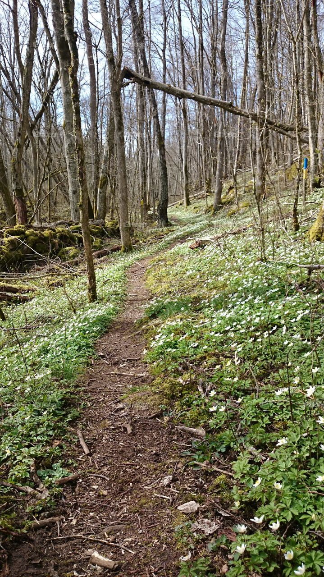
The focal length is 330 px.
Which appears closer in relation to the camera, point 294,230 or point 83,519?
point 83,519

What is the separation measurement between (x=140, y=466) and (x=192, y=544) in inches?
38.0

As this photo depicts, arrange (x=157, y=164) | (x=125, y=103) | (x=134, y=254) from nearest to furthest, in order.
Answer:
(x=134, y=254) → (x=125, y=103) → (x=157, y=164)

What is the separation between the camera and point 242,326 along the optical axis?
14.0 ft

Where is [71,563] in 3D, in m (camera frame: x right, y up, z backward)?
(-0.60, -1.85, -2.19)

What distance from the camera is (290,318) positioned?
3.94m

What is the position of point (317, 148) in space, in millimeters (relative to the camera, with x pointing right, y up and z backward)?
(5528, 4989, -11633)

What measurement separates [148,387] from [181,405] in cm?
68

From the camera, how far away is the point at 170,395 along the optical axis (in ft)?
12.5

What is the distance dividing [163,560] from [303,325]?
2.64 m

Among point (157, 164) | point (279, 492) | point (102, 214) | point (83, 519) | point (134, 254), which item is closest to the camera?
point (279, 492)

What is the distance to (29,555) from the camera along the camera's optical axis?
7.27ft

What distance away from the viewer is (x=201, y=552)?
2.09m

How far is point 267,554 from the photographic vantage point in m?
1.85

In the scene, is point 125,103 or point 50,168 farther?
point 125,103

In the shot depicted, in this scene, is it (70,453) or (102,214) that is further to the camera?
(102,214)

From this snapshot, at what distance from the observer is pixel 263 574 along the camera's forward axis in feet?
5.98

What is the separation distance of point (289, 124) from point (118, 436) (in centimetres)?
1048

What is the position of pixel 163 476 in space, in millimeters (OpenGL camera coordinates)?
(12, -1634, -2840)

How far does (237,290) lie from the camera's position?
5.48 meters

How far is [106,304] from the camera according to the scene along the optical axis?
24.4ft

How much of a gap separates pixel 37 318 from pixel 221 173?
14.1 meters

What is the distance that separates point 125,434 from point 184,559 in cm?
153
